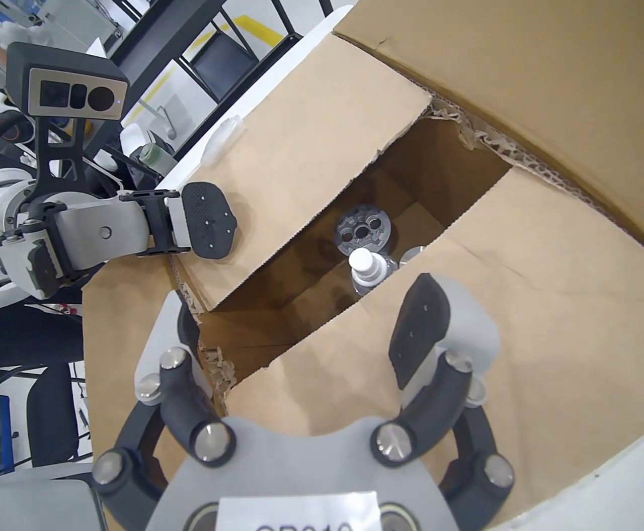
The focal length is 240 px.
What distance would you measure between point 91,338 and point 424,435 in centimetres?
28.0

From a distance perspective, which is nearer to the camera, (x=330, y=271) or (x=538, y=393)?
(x=538, y=393)

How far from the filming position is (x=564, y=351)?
96mm

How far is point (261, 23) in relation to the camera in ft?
5.172

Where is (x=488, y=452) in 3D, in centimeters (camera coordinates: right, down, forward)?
(5.3, 5.3, 6.8)

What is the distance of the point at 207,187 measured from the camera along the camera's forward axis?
182 millimetres

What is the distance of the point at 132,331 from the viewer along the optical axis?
20.0 cm

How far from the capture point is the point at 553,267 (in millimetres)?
104

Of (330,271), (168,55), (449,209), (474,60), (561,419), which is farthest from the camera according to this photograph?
(168,55)

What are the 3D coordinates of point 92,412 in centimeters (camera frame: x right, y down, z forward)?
(-17.4, 11.4, 19.0)

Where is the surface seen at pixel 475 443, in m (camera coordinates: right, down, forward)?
(0.050, 0.052, 0.070)

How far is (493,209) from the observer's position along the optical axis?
0.121 m

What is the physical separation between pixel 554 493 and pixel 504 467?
0.211ft

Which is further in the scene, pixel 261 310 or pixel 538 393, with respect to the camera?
pixel 261 310

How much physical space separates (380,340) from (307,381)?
0.162ft

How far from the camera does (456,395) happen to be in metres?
0.066

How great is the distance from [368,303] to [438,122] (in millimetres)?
128

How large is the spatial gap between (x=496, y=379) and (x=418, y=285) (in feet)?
0.189

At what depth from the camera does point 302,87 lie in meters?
0.188

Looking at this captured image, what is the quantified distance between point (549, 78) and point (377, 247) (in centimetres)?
16.5

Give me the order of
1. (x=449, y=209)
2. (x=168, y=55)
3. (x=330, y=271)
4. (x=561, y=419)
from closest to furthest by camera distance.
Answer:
(x=561, y=419), (x=449, y=209), (x=330, y=271), (x=168, y=55)

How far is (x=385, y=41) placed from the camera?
163mm

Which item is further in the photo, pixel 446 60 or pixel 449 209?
pixel 449 209
